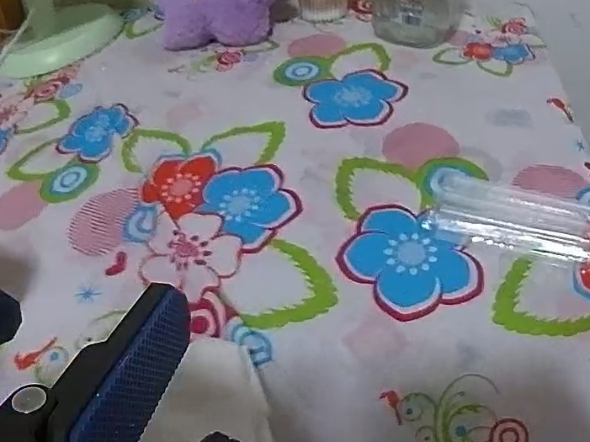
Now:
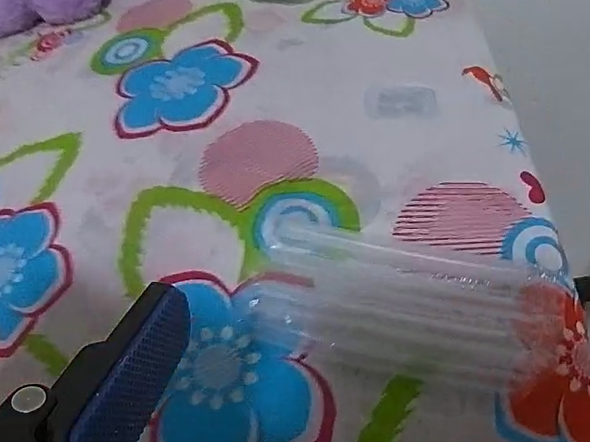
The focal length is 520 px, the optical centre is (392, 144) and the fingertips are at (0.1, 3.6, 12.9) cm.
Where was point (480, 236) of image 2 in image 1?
[561, 194]
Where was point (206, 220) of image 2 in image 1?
[392, 177]
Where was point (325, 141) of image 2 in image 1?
[462, 137]
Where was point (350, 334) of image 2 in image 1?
[490, 238]
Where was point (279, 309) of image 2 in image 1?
[446, 224]
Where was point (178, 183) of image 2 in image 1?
[370, 156]
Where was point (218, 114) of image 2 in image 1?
[387, 118]
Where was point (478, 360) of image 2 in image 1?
[563, 253]
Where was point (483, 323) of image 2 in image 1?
[564, 235]
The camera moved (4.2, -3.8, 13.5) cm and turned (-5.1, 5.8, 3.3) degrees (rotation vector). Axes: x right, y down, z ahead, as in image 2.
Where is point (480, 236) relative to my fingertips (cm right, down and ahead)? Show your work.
Match in image 1: (561, 194)
Lens distortion: small
With the camera's turn undone = (561, 194) rotated by (5.1, -5.8, -3.3) degrees = (505, 139)
Disparity in y = 139 - 236 = -97 px
Pixels from centre = 139 - 144 = -5 px
Depth = (focal length × move down - pixels from centre × move ahead) / disparity = (520 × (-3.8) - (-5) × 13.5) / (-97) = (-1976 - (-67.5)) / (-97) = -1908.5 / (-97) = 19.7 cm
Right of the camera = (x - centre x) × depth / focal length = (480 - 392) × 19.7 / 520 = 3.3 cm
Down from the camera = (y - centre y) × depth / focal length = (236 - 144) × 19.7 / 520 = 3.5 cm
From the fingertips = (right, down, depth) - fingertips = (3.3, 3.5, 19.7) - (0.1, 3.6, 12.9) = (3.2, -0.1, 6.8) cm
Is that point where the fingertips would close? no
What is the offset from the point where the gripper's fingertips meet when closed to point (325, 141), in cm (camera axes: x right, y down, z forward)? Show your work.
Match in image 1: (462, 137)
Lens distortion: small
With the camera's turn undone = (462, 137) rotated by (5.1, -5.8, -3.3) degrees = (407, 88)
Disparity in x = 407 - 325 = 82 px
Pixels from centre = 407 - 392 = 15 px
Depth = (focal length × move right - pixels from centre × move ahead) / disparity = (520 × 4.2 - 15 × 13.5) / 82 = (2184 - 202.5) / 82 = 1981.5 / 82 = 24.2 cm
Right of the camera = (x - centre x) × depth / focal length = (325 - 392) × 24.2 / 520 = -3.1 cm
Down from the camera = (y - centre y) × depth / focal length = (141 - 144) × 24.2 / 520 = -0.1 cm
From the fingertips = (right, down, depth) - fingertips = (-3.1, -0.1, 24.2) - (0.1, 3.6, 12.9) = (-3.2, -3.7, 11.3) cm
Is that point where the fingertips would close? no
